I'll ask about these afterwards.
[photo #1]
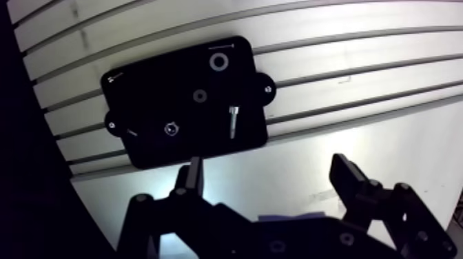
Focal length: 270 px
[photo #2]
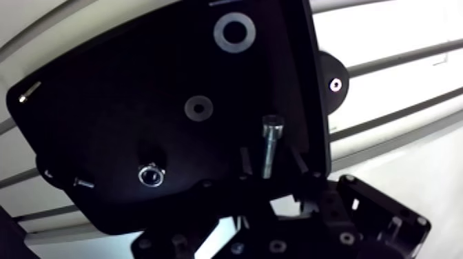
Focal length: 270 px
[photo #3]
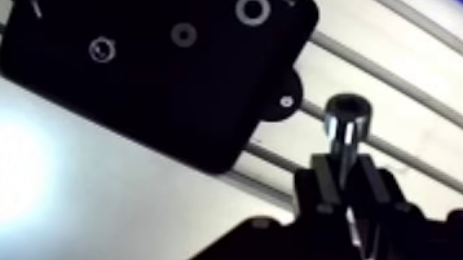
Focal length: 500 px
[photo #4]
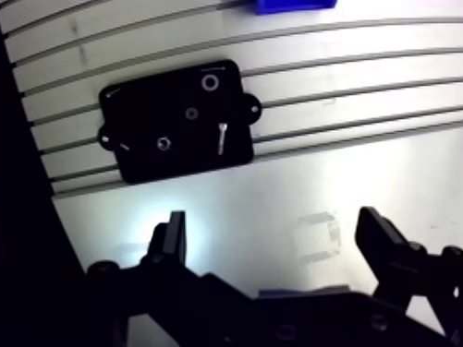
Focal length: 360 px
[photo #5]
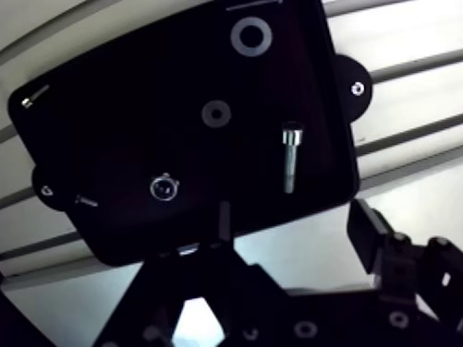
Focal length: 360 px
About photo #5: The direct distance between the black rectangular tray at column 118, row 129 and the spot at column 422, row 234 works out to 250 mm.
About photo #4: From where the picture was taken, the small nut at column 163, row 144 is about 508 mm away.
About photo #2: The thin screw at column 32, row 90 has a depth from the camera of 140 mm.
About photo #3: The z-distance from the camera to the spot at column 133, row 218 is 406 mm.
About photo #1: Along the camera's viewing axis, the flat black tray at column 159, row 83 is 334 mm out.
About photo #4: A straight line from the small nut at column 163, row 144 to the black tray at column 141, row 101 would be 72 mm long.
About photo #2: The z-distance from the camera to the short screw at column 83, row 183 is 184 mm.
